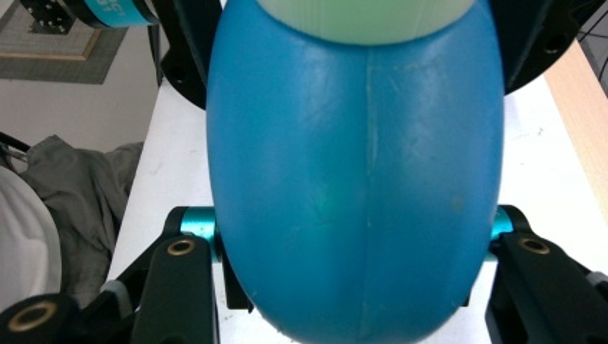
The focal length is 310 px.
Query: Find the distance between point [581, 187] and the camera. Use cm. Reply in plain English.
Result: About 33.5 centimeters from the camera.
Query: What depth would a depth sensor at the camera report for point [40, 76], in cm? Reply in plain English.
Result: About 136.6 centimeters from the camera.
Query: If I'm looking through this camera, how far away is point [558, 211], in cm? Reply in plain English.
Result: The camera is 32.4 centimeters from point [558, 211].
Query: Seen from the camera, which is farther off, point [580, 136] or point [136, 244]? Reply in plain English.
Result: Point [580, 136], by depth.
